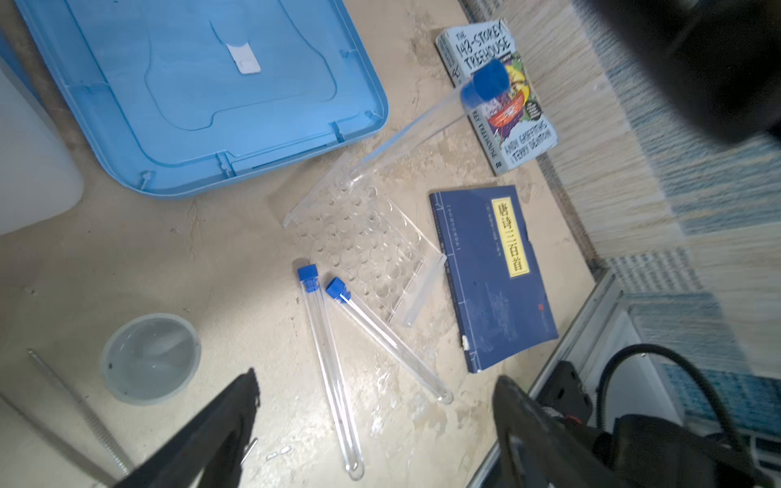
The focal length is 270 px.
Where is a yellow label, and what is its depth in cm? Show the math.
Pixel: (502, 204)
Opposite edges: (500, 198), (520, 275)
Apparent size = sqrt((520 - 500)^2 + (275 - 198)^2) = 80 px
Real size ≈ 9.3 cm
Depth = focal length * real size / apparent size = 270 * 9.3 / 80 = 31.4 cm
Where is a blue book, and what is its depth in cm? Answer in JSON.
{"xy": [497, 290], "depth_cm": 31.6}
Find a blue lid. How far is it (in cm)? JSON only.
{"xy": [191, 123], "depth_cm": 21.3}
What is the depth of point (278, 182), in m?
0.240
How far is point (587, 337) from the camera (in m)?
0.396
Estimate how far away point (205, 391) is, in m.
0.187
